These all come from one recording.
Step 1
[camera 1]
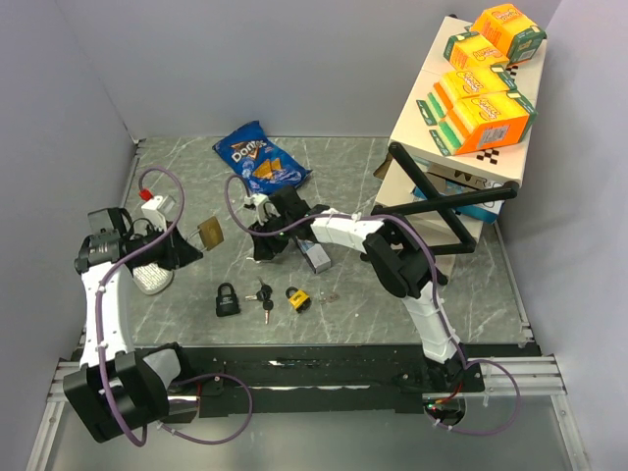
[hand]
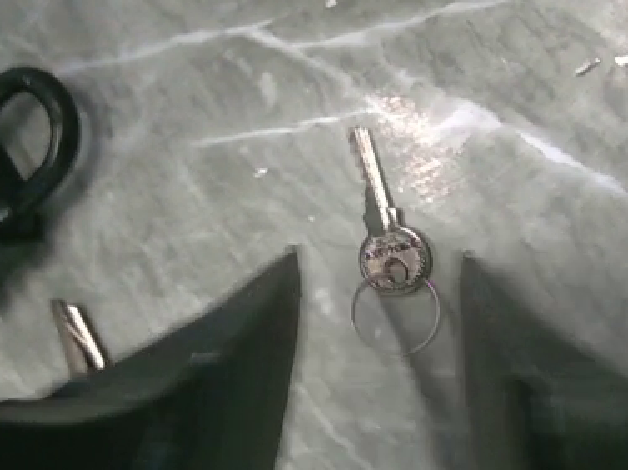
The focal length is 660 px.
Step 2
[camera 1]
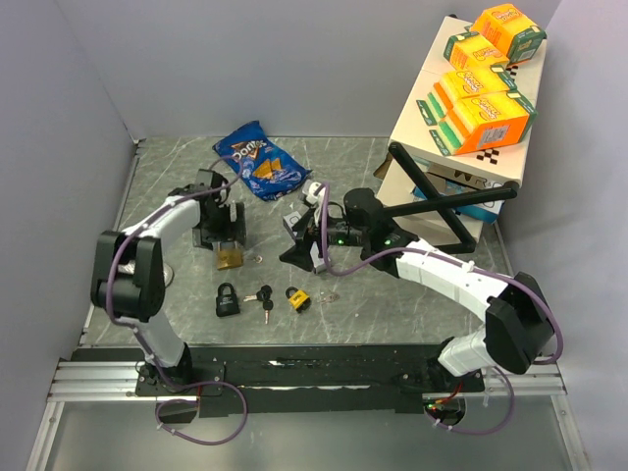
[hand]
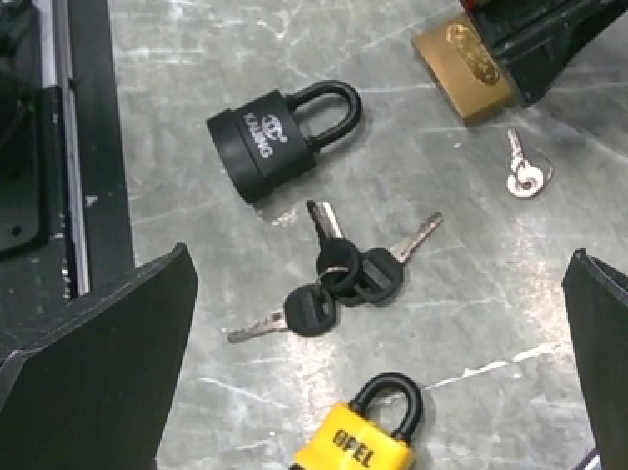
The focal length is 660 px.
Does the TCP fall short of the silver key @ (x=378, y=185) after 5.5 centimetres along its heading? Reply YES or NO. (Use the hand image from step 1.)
NO.
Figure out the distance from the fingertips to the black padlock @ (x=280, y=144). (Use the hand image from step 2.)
23.6 centimetres.
